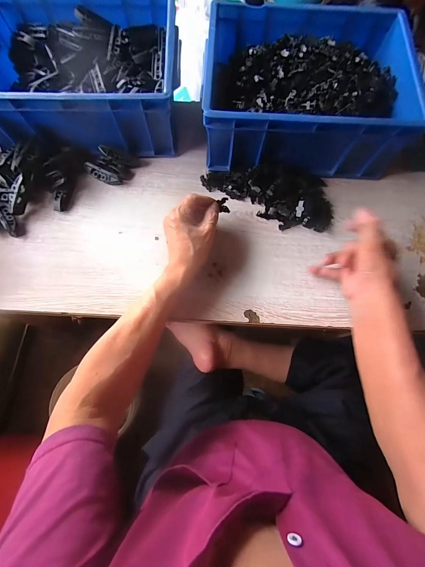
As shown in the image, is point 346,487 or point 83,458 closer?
point 83,458

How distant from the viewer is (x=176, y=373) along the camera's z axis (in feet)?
1.96

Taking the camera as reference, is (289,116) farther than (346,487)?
Yes

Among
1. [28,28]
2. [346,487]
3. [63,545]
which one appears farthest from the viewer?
[28,28]

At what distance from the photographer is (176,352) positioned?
61.5 cm

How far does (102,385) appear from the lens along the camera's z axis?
1.042 feet

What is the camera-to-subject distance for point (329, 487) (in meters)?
0.29

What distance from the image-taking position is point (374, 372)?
1.111 feet

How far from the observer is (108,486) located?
0.26 metres

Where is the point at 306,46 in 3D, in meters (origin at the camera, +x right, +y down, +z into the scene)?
(0.165, -0.415, 0.466)

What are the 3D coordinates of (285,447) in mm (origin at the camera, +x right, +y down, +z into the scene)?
(97, 218, 356)

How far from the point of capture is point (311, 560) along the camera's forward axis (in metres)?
0.21

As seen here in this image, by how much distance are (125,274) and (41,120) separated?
284 millimetres

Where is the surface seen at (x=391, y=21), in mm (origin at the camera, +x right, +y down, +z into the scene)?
(322, -472, 477)

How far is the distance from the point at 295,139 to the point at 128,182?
1.009 feet

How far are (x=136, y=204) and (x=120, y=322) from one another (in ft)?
0.76

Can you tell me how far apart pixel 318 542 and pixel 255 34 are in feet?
2.43

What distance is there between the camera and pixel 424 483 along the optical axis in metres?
0.28

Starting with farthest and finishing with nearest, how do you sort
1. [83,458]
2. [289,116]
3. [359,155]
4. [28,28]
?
[28,28], [359,155], [289,116], [83,458]

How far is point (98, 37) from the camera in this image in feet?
1.63

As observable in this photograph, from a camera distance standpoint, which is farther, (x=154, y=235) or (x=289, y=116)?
(x=154, y=235)

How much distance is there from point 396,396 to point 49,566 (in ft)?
1.19

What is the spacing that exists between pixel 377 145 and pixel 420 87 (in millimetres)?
95
